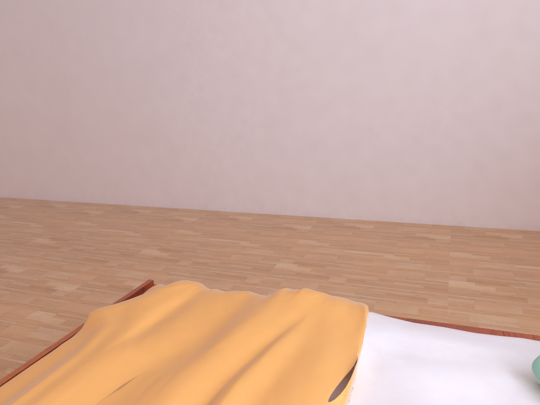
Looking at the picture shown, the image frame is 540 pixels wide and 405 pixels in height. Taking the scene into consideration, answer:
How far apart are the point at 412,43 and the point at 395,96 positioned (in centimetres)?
30

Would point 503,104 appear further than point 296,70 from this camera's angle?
No

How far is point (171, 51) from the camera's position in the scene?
3.21m

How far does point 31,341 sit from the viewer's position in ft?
5.74

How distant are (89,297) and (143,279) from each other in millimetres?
262

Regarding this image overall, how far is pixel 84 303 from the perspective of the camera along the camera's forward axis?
2.04 m

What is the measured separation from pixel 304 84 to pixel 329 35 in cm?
33

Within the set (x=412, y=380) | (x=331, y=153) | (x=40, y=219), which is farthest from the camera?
(x=40, y=219)

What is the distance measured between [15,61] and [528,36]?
3.63 metres

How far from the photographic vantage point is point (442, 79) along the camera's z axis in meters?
2.64

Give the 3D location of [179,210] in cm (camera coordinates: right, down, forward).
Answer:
(-68, 6, 347)

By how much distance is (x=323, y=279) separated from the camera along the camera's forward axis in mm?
2160

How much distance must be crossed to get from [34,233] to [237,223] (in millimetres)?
1337

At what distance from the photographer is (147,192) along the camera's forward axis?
359cm

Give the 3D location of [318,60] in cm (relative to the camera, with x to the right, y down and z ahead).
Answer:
(30, -87, 287)

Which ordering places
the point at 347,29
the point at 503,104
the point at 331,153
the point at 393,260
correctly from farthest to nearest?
the point at 331,153
the point at 347,29
the point at 503,104
the point at 393,260

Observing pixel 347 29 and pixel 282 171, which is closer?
pixel 347 29

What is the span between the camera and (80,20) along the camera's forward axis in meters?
3.41

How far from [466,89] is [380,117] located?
496 mm

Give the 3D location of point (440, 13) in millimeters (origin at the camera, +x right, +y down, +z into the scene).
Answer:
(933, -1037, 2565)

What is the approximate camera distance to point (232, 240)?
2.76 metres

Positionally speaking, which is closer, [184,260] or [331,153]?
[184,260]

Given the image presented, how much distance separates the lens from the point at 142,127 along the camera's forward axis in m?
3.45
